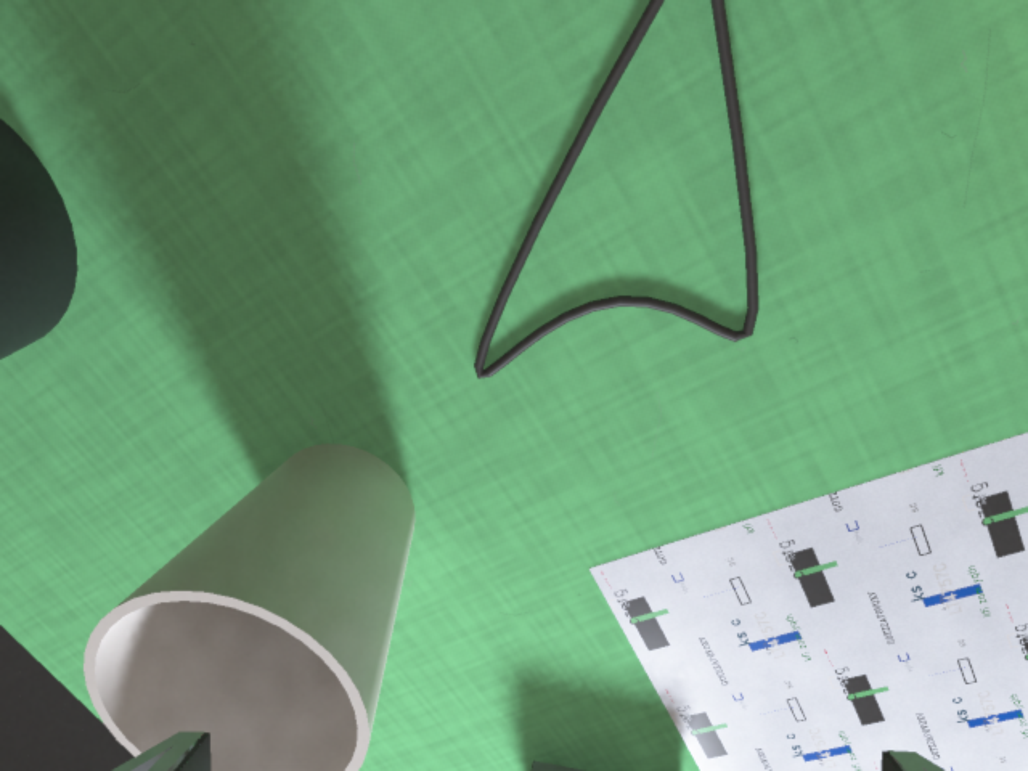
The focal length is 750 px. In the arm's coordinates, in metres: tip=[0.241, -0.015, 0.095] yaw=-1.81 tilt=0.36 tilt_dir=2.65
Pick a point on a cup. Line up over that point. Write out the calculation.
Cup: pixel (243, 667)
Where the gripper would land: (589, 341)
Offset right in the picture ≈ -0.102 m
Offset up in the picture ≈ -0.094 m
Picture right, in the arm's axes = (cos(yaw), sin(yaw)) = (cos(-1.81), sin(-1.81)) = (-0.237, -0.972)
Picture up, in the arm's axes = (-sin(yaw), cos(yaw)) = (0.972, -0.237)
Move = offset right × picture right + offset up × picture up = -0.102 × (-0.237, -0.972) + (-0.094) × (0.972, -0.237) = (-0.067, 0.121) m
New position = tip + move = (0.241, -0.015) + (-0.067, 0.121) = (0.174, 0.106) m
Length of the move = √((-0.067)² + 0.121²) = 0.138 m
Lined up before moving (within 0.02 m)? 0.138 ≥ 0.02, so no
